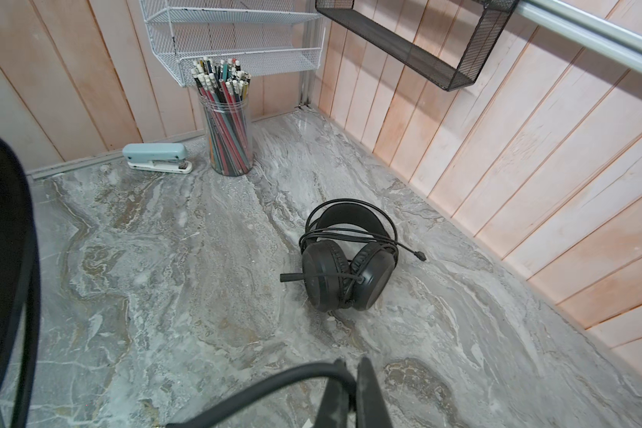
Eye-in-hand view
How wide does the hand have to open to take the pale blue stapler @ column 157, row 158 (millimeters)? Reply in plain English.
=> Probably around 53 mm.
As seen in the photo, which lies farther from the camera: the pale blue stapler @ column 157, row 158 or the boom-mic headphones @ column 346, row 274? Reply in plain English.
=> The pale blue stapler is further.
